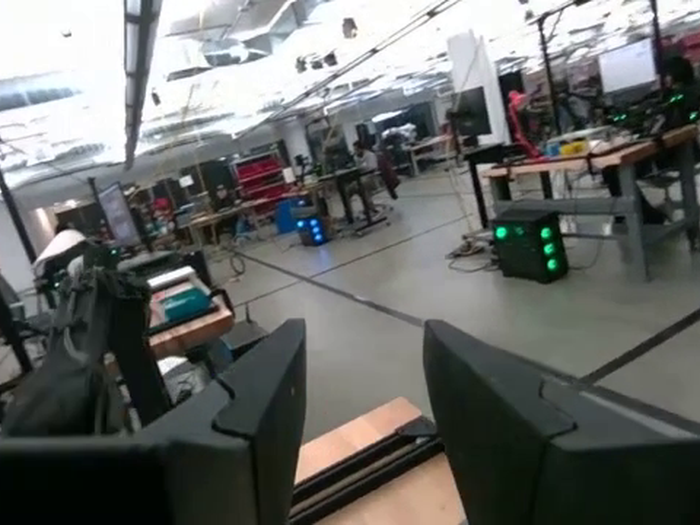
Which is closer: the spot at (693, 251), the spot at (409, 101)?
the spot at (693, 251)

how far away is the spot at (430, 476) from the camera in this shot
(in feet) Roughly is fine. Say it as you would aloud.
two feet

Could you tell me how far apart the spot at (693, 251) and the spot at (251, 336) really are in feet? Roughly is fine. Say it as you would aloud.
ten feet

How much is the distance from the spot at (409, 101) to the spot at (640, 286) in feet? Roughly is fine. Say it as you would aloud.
twelve feet

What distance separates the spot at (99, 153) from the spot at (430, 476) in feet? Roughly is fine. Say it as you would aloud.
seventeen feet

